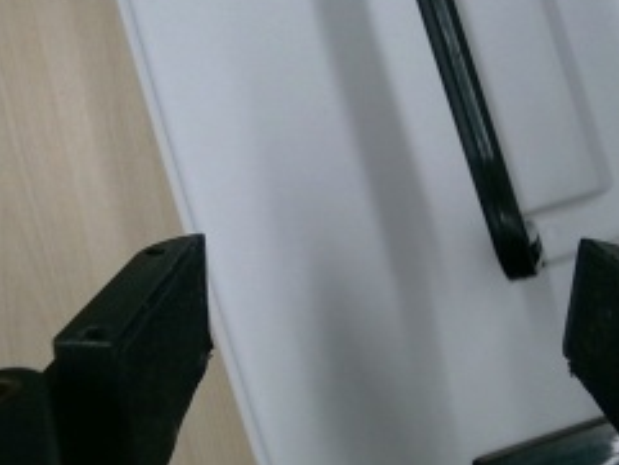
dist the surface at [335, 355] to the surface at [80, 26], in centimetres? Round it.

24 cm

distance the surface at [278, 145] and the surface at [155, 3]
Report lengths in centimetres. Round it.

5 cm

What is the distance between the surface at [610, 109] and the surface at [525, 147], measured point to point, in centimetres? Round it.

3 cm

